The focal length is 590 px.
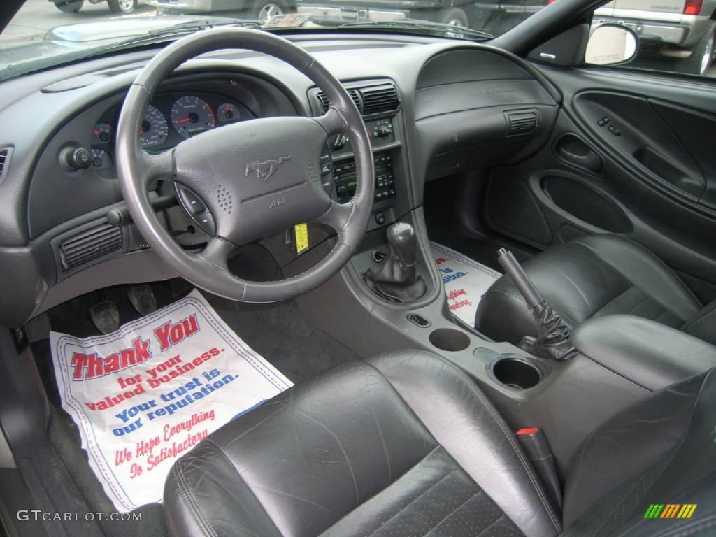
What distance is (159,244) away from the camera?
3.32 ft

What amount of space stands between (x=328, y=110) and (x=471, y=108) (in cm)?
101

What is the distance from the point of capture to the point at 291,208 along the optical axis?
47.3 inches

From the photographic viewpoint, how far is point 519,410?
4.16 ft

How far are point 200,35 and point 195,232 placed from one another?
1.63ft

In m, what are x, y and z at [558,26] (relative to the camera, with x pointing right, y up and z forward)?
(0.74, 0.90, 2.19)

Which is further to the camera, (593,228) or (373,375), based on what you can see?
(593,228)

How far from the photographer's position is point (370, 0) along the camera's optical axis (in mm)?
2316

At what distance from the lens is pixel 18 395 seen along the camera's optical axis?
151 cm

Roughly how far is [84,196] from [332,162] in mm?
587

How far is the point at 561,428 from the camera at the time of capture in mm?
1145

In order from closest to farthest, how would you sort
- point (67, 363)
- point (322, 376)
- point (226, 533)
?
point (226, 533) → point (322, 376) → point (67, 363)

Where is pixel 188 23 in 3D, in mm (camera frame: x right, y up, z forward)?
(-472, 682, 1639)

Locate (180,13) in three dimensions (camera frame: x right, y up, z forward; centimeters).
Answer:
(-51, 73, 169)

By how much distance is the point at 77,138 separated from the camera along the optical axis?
1.21 meters

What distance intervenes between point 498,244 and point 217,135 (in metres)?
1.73

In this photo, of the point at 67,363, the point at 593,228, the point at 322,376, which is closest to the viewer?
the point at 322,376

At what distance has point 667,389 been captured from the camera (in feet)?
2.63

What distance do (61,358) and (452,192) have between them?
1.72 meters

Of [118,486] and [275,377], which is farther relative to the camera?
[275,377]

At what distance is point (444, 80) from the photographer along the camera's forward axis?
6.96ft

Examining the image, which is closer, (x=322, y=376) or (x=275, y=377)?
(x=322, y=376)

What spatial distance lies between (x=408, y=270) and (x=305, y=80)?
0.62 metres
